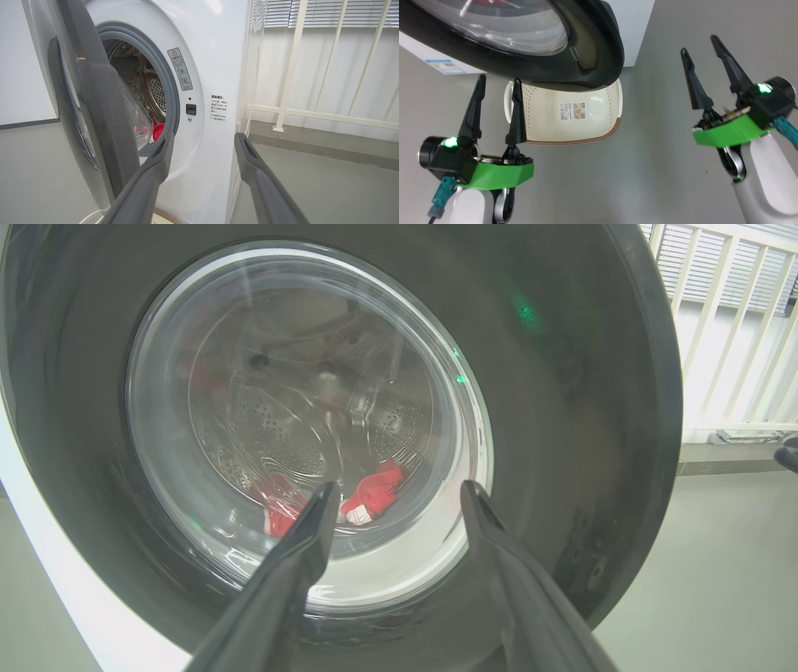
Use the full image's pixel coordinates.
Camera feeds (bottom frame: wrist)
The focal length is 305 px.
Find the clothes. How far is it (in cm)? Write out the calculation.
Pixel: (374, 492)
Edges: (360, 482), (387, 508)
Size in the image = √((387 - 360)² + (508 - 482)²) = 37 px
Actual size ≈ 5.1 cm
Depth = focal length · actual size / size in the image = 305 · 5.1 / 37 = 42.0 cm
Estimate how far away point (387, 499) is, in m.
0.40
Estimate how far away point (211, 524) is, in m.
0.35
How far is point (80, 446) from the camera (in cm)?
25.9
